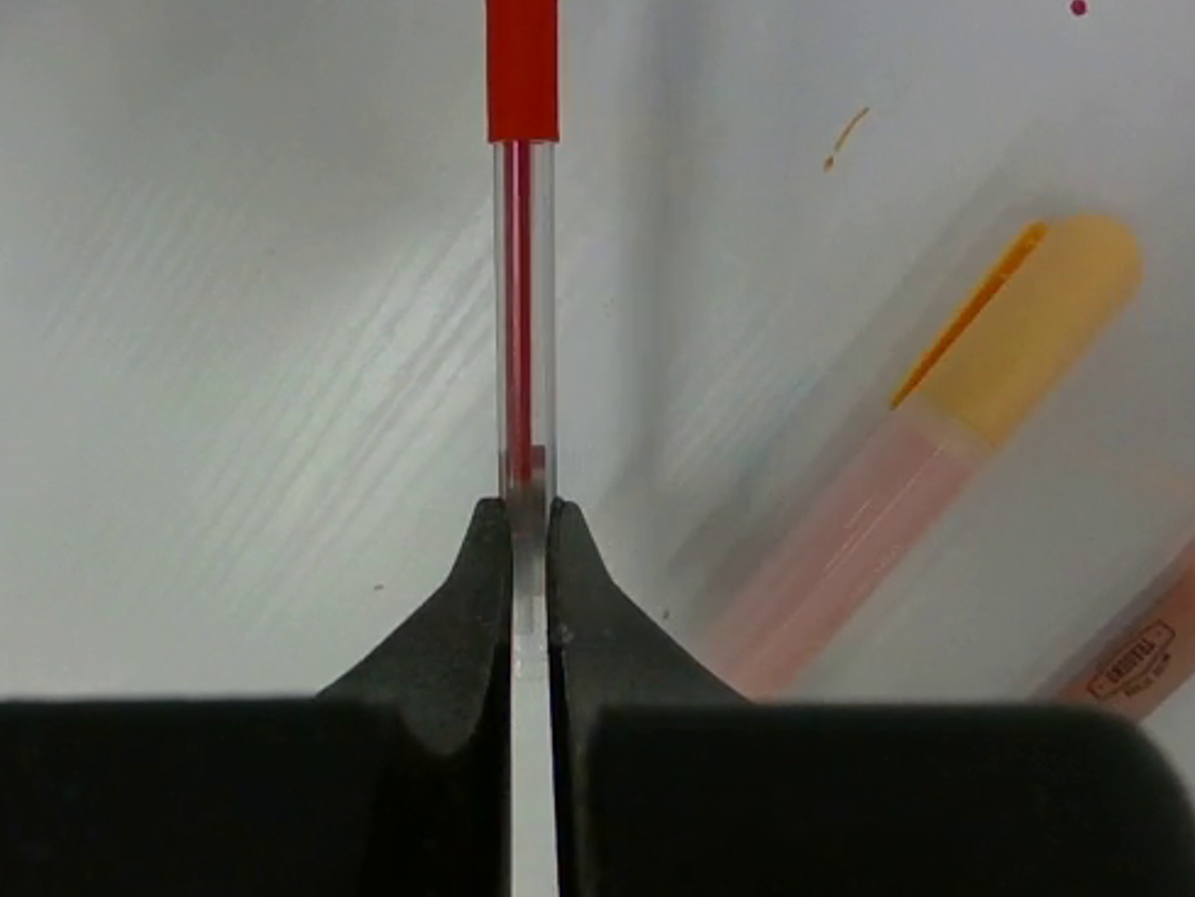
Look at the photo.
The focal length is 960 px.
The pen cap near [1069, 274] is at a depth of 15 centimeters.
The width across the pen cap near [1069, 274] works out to 2 centimeters.
